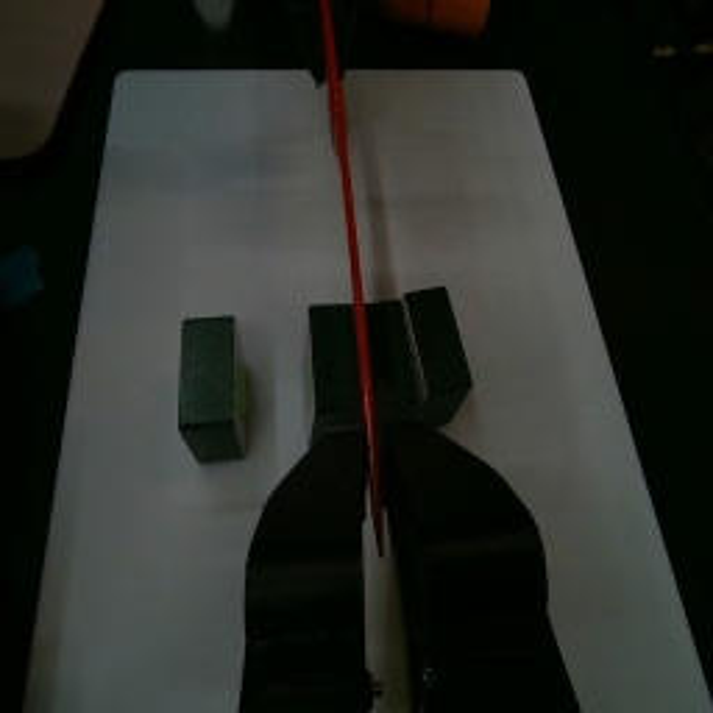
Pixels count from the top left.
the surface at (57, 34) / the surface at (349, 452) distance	11 in.
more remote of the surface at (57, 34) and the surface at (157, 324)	The surface at (57, 34).
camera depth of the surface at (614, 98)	11 in.
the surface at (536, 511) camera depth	7 in.
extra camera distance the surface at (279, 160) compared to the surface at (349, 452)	6 in.
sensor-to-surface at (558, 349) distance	9 in.
